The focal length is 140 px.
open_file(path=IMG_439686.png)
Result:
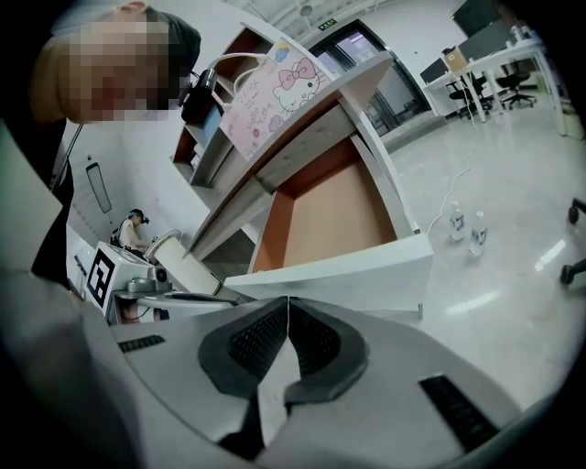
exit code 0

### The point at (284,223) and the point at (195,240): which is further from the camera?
the point at (195,240)

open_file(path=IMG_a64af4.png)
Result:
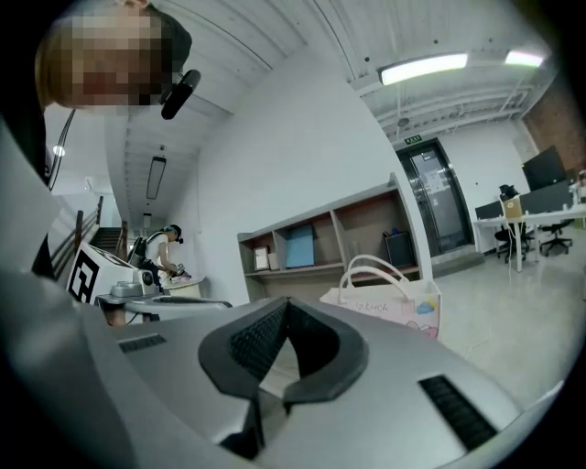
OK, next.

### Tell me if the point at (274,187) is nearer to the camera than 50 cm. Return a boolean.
false

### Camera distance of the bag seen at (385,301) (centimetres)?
30.8 cm

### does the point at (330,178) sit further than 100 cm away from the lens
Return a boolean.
false

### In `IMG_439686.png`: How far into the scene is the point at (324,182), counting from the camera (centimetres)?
26.9 cm

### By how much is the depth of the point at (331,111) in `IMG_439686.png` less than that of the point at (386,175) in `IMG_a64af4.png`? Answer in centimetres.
34.2 cm

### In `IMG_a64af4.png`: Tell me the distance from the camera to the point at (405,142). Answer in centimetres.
203.2 cm

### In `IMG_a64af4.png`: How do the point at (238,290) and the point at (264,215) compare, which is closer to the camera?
the point at (264,215)

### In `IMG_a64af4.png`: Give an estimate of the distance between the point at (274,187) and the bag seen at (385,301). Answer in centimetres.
82.4 cm

